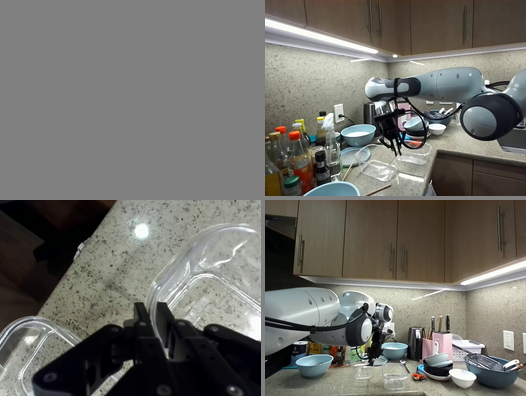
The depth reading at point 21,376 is 255 mm.
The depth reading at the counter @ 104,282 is 259 mm.
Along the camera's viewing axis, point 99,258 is 263 mm out.
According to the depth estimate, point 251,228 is 247 mm from the camera.
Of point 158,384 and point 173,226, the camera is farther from point 173,226.
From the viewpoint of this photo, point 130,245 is 261 mm away.
